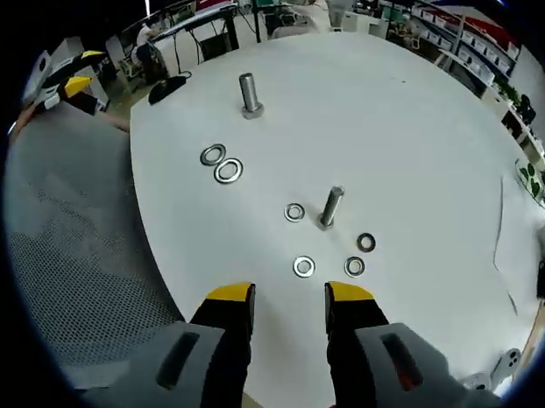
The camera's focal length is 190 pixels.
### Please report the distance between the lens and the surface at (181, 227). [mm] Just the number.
186

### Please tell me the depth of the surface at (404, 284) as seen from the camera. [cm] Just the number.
13.2

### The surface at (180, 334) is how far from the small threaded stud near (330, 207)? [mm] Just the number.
123

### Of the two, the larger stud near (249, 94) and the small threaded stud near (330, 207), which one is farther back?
larger stud

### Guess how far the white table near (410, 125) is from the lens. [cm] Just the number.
22.1

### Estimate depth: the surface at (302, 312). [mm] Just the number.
137

